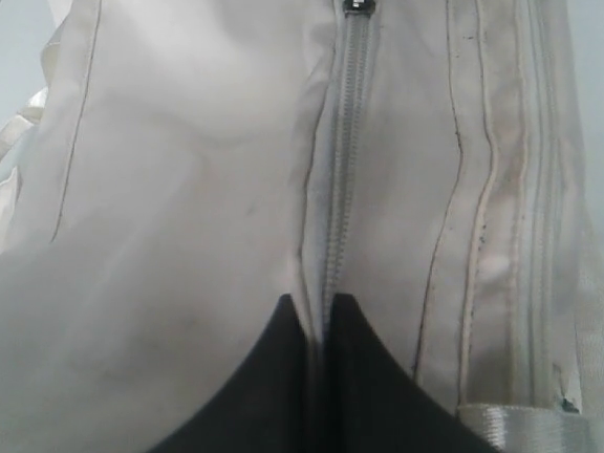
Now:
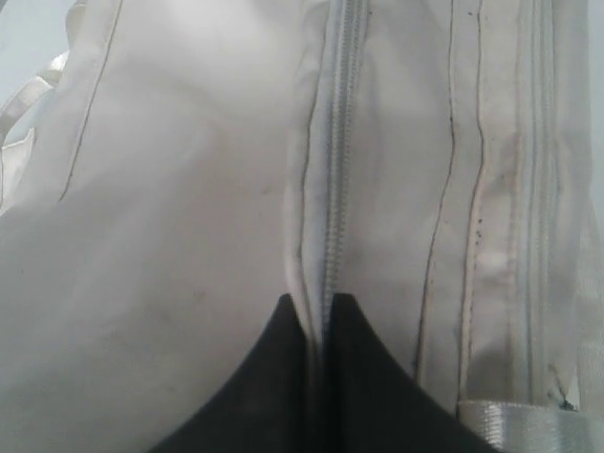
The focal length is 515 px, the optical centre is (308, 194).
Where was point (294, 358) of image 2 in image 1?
on the gripper
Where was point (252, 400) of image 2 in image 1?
on the gripper
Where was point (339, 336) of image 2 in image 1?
on the gripper
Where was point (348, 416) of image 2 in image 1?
on the gripper
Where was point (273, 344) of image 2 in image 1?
on the gripper
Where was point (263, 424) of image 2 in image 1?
on the gripper
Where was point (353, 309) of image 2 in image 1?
on the gripper
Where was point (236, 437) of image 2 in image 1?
on the gripper
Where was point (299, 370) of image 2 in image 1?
on the gripper
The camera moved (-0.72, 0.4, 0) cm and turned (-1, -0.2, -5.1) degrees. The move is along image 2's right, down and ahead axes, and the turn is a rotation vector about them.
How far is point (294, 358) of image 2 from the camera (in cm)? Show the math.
Same point in image 1: it moves with the camera, so can't triangulate
Estimated depth ≈ 8.8 cm
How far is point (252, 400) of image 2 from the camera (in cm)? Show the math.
Same point in image 1: it moves with the camera, so can't triangulate
Estimated depth ≈ 7.5 cm
